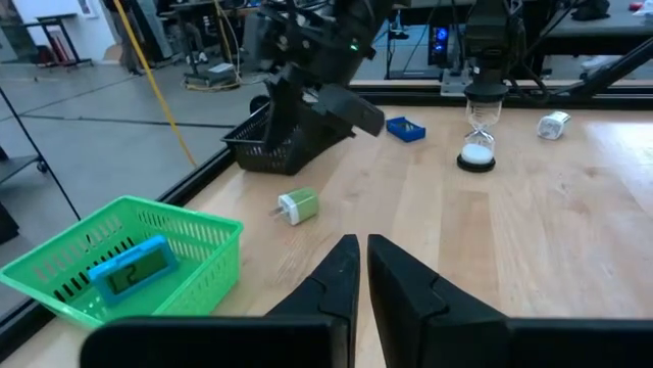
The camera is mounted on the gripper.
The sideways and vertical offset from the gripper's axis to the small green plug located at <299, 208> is 0.042 m left and 0.082 m down.
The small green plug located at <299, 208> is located 0.237 m from the end effector's fingertips.
